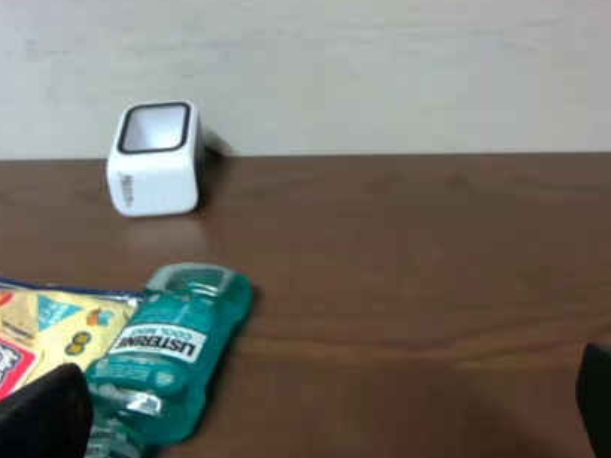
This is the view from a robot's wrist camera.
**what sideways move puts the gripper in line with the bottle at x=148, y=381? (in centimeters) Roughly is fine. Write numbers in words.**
Left: nine centimetres

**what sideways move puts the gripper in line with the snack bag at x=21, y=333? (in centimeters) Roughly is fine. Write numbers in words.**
Left: nineteen centimetres

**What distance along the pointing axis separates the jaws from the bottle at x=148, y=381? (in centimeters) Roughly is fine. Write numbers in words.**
Thirteen centimetres

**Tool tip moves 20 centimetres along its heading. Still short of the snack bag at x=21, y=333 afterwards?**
No

